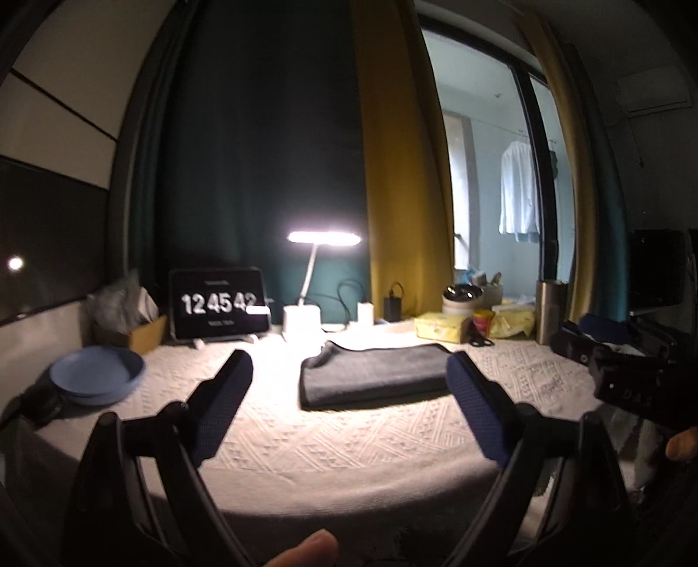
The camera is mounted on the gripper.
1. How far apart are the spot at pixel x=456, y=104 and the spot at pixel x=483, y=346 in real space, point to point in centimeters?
Approximately 268.7 cm.
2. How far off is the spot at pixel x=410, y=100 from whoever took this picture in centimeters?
Approximately 64.0 cm.
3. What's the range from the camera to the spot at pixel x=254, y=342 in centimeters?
Approximately 59.7 cm.
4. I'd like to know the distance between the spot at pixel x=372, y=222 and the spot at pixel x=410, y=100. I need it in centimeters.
Approximately 39.9 cm.
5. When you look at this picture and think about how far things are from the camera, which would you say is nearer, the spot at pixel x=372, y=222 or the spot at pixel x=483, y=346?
The spot at pixel x=483, y=346.
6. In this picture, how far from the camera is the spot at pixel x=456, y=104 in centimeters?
Approximately 215.8 cm.
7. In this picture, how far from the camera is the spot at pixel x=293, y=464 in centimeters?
Approximately 22.7 cm.
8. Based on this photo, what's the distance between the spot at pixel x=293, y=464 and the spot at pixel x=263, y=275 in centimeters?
Approximately 54.2 cm.
